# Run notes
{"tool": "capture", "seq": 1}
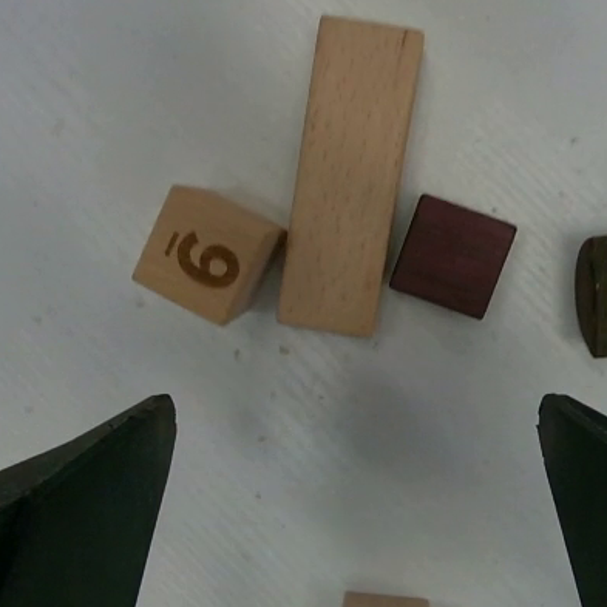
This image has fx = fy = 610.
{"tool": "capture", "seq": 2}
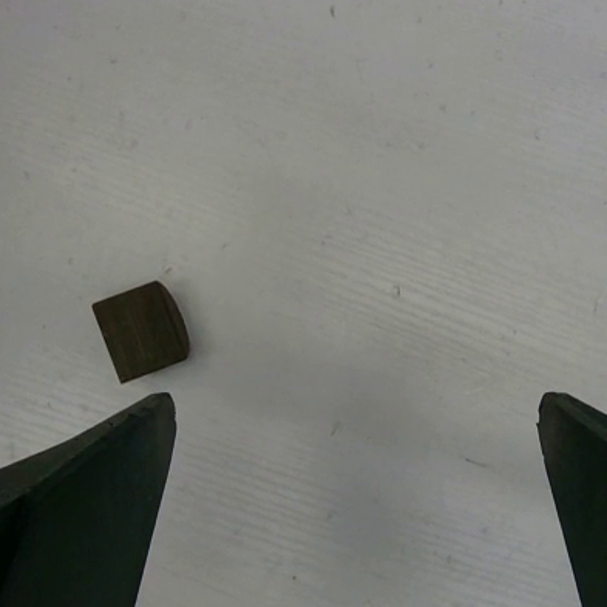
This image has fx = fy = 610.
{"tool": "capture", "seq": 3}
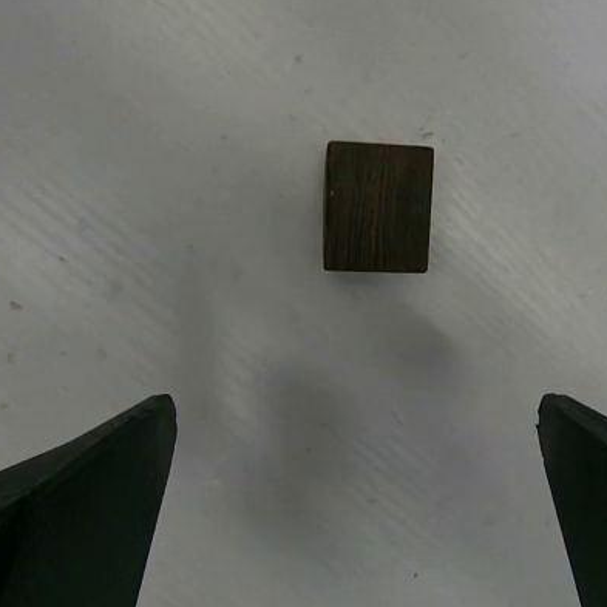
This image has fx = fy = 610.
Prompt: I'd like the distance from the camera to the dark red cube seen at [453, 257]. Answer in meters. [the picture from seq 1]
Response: Somewhere near 0.173 m.

